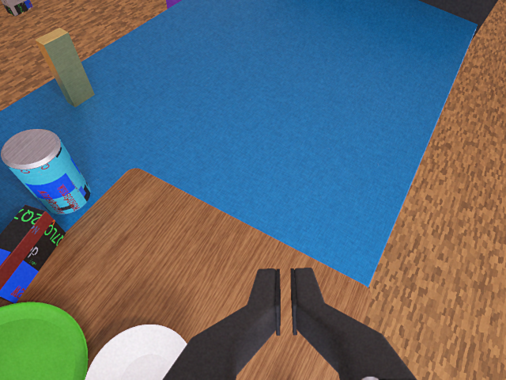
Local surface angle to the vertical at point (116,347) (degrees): 37
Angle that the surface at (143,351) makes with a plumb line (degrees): 45
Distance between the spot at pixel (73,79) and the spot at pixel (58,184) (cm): 24.1
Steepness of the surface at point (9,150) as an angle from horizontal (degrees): 0
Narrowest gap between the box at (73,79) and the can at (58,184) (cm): 16.4
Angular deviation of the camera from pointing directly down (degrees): 33
